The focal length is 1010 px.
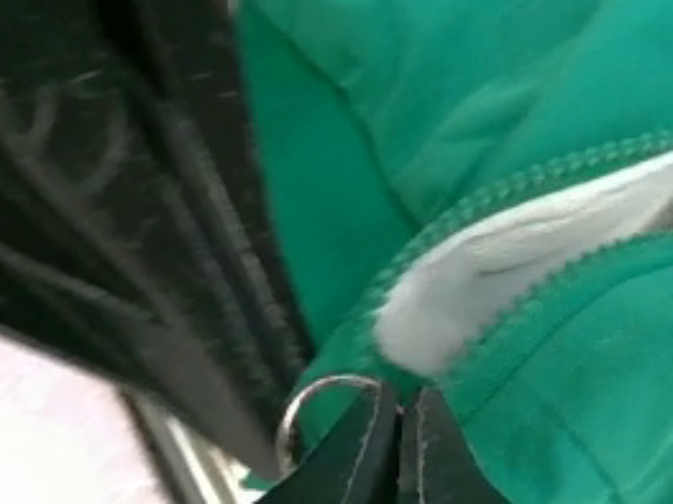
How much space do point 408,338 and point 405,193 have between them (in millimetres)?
85

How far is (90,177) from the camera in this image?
13.6 centimetres

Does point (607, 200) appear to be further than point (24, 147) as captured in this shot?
Yes

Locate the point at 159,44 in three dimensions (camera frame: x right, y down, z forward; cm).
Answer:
(-2.3, -2.7, 13.7)

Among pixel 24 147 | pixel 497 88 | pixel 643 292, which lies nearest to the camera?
pixel 24 147

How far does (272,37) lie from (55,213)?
131 mm

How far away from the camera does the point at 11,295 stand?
17.2 centimetres

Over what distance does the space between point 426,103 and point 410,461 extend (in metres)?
0.157

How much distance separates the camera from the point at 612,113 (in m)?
0.187

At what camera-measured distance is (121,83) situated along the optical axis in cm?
13.7

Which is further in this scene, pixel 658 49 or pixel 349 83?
pixel 349 83

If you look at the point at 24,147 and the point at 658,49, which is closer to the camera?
the point at 24,147

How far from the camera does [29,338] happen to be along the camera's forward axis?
172 millimetres

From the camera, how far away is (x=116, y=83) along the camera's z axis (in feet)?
0.446

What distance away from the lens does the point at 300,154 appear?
270 mm

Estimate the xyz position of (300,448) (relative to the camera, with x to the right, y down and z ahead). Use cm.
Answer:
(-0.6, 3.2, 16.5)

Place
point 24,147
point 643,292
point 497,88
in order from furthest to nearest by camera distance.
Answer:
point 497,88 > point 643,292 > point 24,147

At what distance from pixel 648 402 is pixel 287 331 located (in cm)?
6.3

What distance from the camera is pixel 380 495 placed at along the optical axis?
103 mm

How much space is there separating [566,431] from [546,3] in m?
0.128

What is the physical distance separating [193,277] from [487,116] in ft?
0.376

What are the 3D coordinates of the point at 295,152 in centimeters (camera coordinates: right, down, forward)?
(-1.0, -2.6, 27.0)

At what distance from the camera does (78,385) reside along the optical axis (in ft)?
1.089
